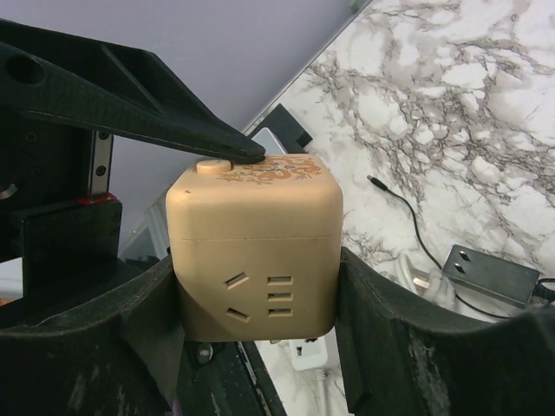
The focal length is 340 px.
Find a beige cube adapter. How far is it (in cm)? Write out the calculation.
Position in the image: (255, 229)
Endpoints: (172, 251), (340, 244)
Span in the image = sqrt((340 - 172)^2 + (251 - 244)^2) = 168 px
Real span ≈ 5.3 cm
Depth = focal length * real span / span in the image = 340 * 5.3 / 168 = 10.7 cm
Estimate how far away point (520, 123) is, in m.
0.385
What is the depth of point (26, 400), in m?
0.054
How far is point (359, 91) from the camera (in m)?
0.544
